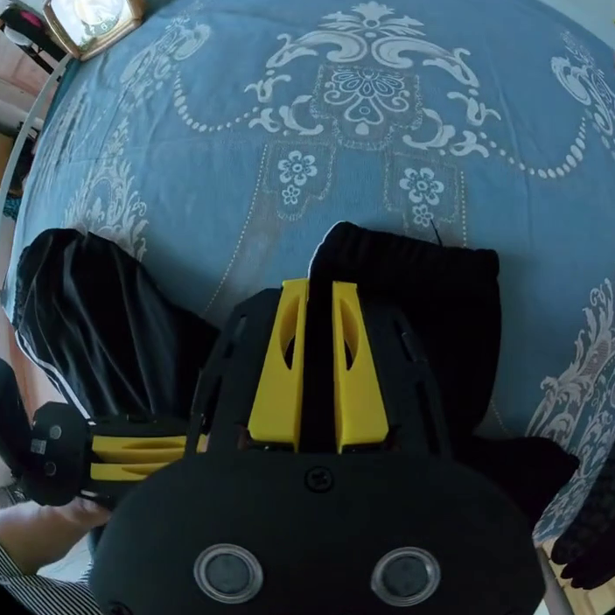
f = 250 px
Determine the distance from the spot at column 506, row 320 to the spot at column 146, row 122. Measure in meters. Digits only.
0.529
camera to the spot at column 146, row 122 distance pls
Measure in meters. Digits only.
0.262
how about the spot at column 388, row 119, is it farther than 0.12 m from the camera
Yes.
